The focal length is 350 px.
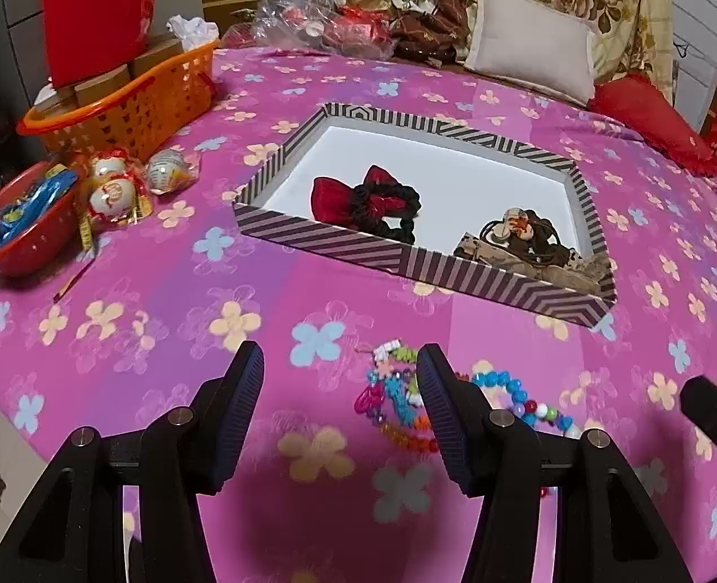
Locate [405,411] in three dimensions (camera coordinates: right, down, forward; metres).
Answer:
(0.029, 0.073, 0.201)

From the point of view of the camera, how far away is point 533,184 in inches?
14.41

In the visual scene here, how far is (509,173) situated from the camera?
1.226 ft

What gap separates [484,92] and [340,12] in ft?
1.75

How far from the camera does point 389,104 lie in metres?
0.49

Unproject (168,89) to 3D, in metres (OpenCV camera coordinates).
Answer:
(-0.261, -0.275, 0.367)

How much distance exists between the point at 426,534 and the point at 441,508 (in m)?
0.02

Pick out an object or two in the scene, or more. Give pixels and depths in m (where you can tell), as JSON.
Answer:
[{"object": "striped shallow box", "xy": [506, 288], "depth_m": 0.245}, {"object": "orange basket", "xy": [129, 107], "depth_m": 0.301}, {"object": "red cushion", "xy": [653, 120]}, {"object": "multicoloured charm bracelet", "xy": [391, 389]}, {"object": "red bowl", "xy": [26, 238]}]

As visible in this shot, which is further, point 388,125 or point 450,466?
point 388,125

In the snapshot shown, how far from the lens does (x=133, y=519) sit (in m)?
0.15

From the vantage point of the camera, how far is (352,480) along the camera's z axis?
0.18 metres

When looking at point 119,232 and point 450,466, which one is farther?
point 119,232

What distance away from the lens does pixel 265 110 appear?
1.525 ft

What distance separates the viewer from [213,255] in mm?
280

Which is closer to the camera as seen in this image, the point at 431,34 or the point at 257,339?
the point at 257,339

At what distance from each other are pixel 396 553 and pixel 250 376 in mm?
139

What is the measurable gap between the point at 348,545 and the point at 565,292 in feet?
0.72

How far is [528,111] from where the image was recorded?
1.684 ft
